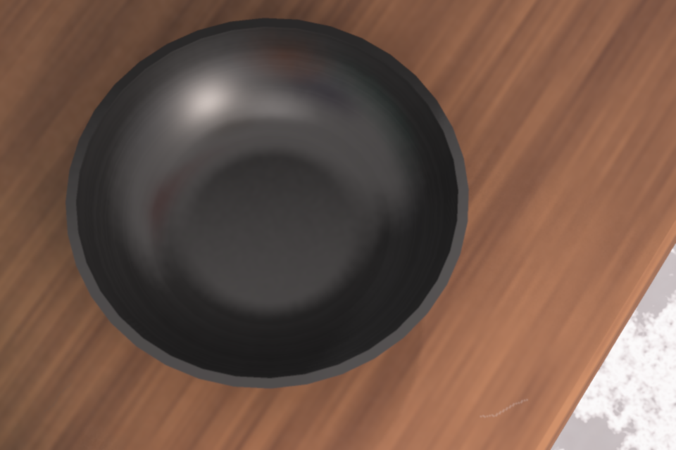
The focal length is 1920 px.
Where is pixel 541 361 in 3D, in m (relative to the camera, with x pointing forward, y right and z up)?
(0.562, 0.060, -0.040)

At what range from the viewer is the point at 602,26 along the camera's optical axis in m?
0.604

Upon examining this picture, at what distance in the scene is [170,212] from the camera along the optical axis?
576mm

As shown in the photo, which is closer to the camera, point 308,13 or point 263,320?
point 263,320

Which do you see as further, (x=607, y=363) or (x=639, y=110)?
(x=607, y=363)

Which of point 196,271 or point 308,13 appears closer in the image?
point 196,271

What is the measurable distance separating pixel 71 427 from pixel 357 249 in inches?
3.88

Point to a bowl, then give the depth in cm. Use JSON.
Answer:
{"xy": [267, 203], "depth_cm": 57.7}

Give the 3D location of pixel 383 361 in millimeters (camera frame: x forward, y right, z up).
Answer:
(563, 13, -40)

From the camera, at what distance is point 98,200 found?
0.561 metres

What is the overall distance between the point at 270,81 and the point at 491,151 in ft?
0.232

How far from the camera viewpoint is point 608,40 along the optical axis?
0.602 metres

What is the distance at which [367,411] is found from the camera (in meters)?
0.557

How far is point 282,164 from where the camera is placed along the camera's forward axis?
58.2cm

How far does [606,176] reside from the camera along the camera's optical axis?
585 mm

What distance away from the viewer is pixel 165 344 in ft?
1.776

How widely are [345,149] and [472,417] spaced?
9.1 cm

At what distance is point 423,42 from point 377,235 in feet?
0.227
